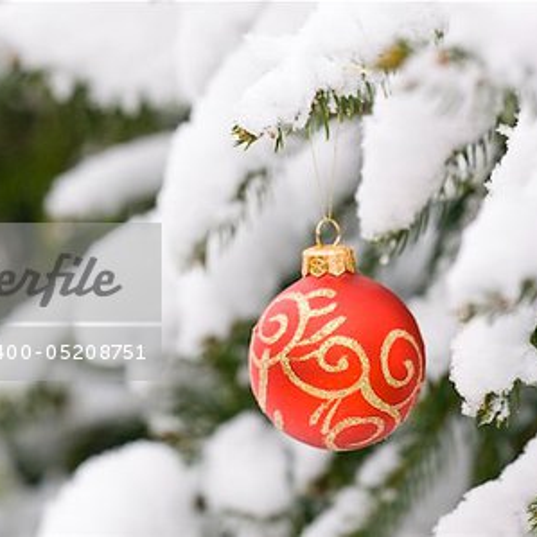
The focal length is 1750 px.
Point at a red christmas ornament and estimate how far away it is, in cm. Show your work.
Pixel: (336, 354)
Opposite edges: (324, 220), (345, 449)
Size in the image = √((345 - 324)² + (449 - 220)²) = 230 px
Actual size ≈ 7.5 cm
Distance = focal length × actual size / size in the image = 1750 × 7.5 / 230 = 57.1 cm
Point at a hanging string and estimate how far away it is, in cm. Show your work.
Pixel: (331, 176)
Opposite edges: (327, 221), (336, 114)
Size in the image = √((336 - 327)² + (221 - 114)²) = 107 px
Actual size ≈ 4.4 cm
Distance = focal length × actual size / size in the image = 1750 × 4.4 / 107 = 72.0 cm
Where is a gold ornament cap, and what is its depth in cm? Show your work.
Pixel: (327, 254)
Opposite edges: (322, 275), (334, 221)
Size in the image = √((334 - 322)² + (275 - 221)²) = 55 px
Actual size ≈ 1.8 cm
Distance = focal length × actual size / size in the image = 1750 × 1.8 / 55 = 57.3 cm
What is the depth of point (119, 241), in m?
0.82
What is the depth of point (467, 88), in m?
0.44
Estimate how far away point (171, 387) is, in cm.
85.1
